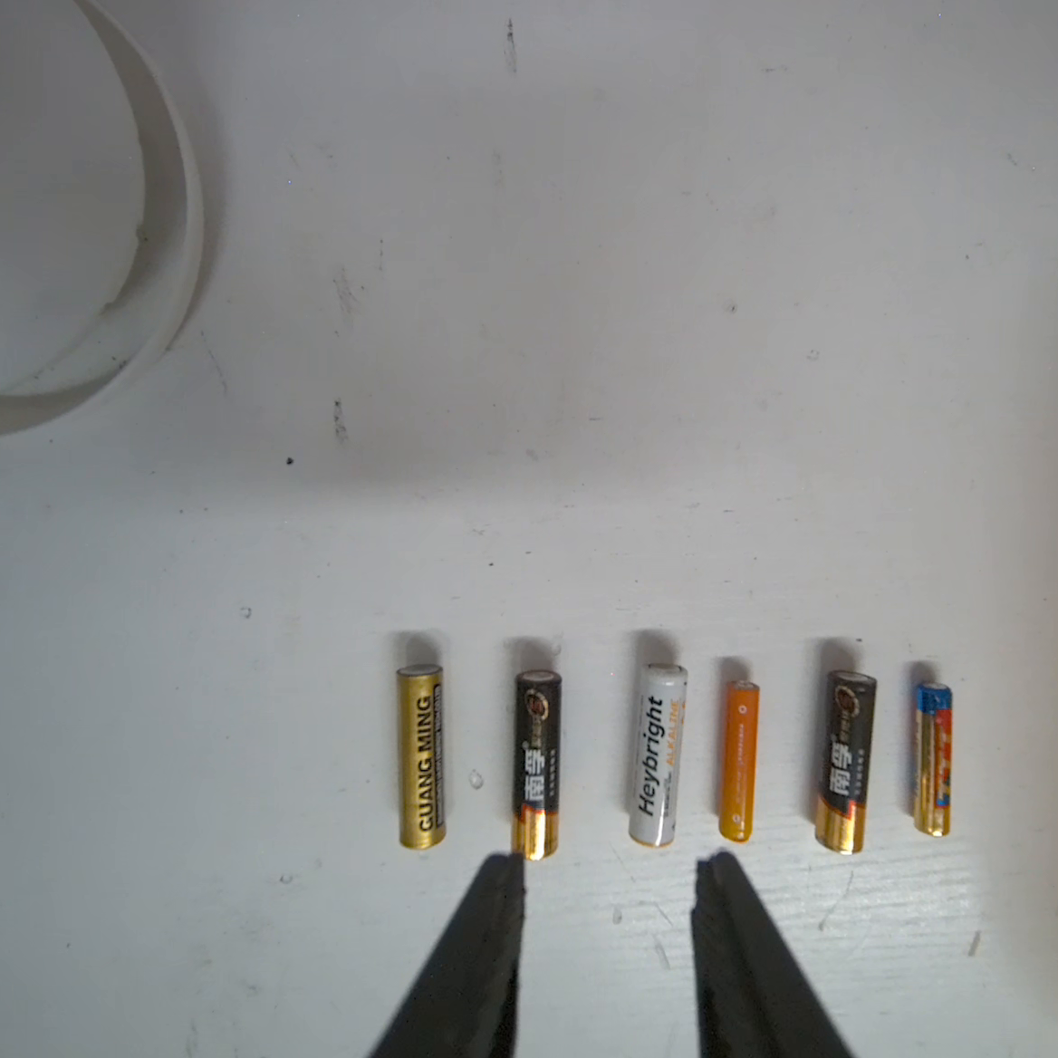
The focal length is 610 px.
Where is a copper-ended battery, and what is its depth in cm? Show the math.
Location: (842, 790)
Opposite edges: (837, 851), (852, 671)
Size in pixels = √((852 - 837)² + (851 - 671)²) = 181 px
Physical size ≈ 5.1 cm
Distance from the camera = focal length × physical size / size in pixels = 610 × 5.1 / 181 = 17.2 cm
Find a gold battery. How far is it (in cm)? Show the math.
Location: (419, 681)
Opposite edges: (420, 665), (423, 849)
Size in pixels = √((423 - 420)² + (849 - 665)²) = 184 px
Physical size ≈ 5.0 cm
Distance from the camera = focal length × physical size / size in pixels = 610 × 5.0 / 184 = 16.6 cm
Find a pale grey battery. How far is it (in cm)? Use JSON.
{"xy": [661, 677], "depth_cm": 17.9}
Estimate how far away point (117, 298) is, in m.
0.160
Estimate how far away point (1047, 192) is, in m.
0.192
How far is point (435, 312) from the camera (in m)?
0.185
